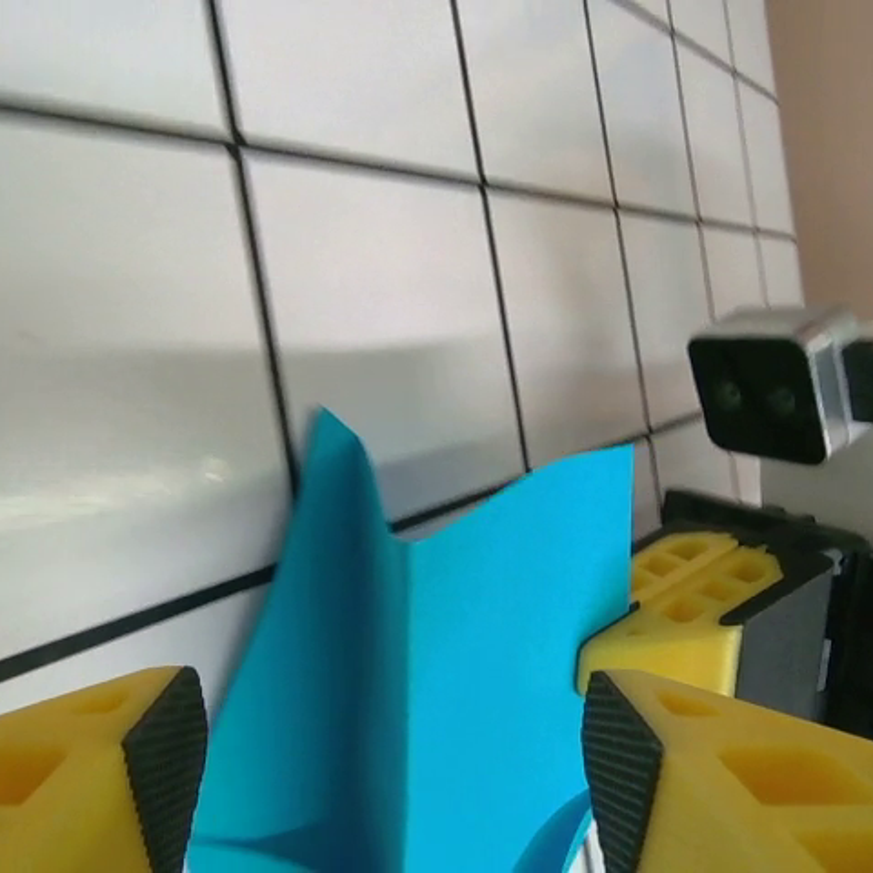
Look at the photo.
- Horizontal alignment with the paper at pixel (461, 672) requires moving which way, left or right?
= right
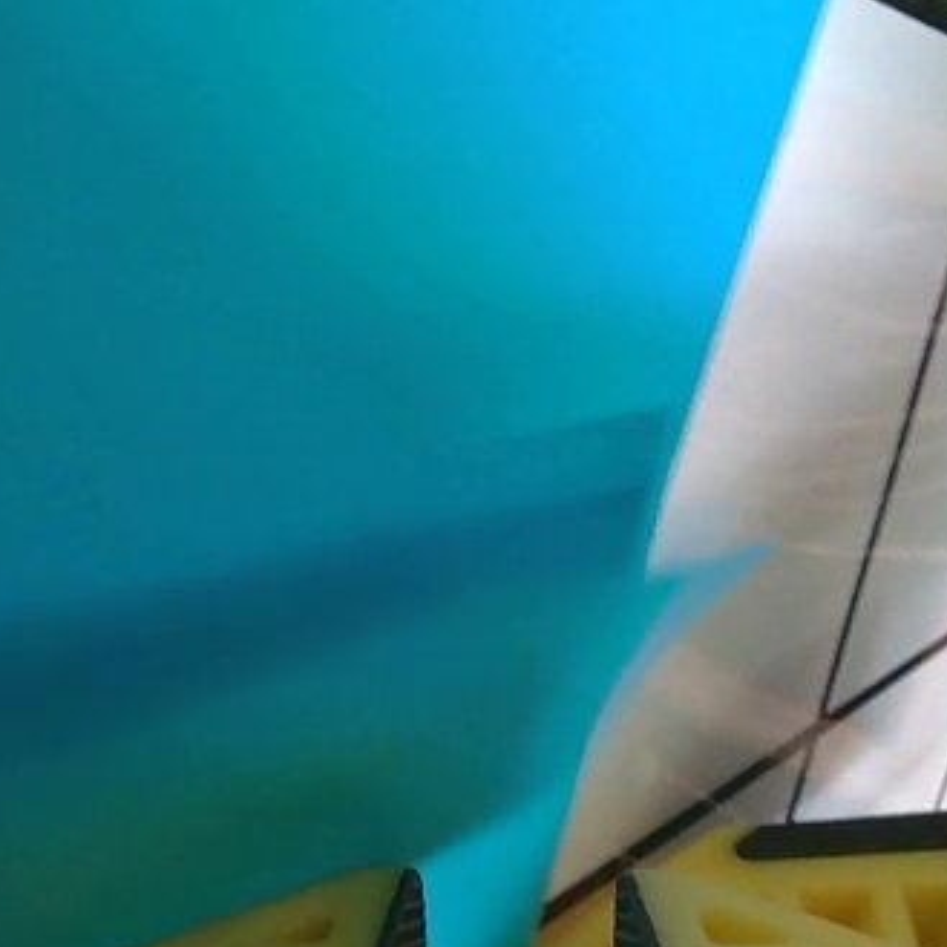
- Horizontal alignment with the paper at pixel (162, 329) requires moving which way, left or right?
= left
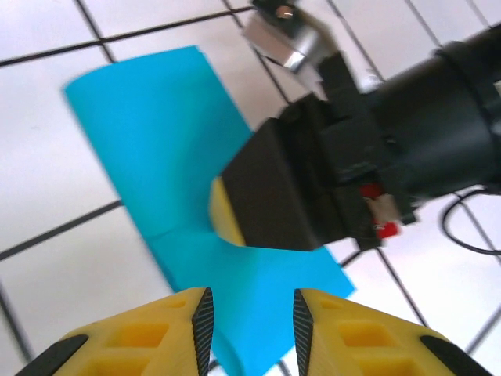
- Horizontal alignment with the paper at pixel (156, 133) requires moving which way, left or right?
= left
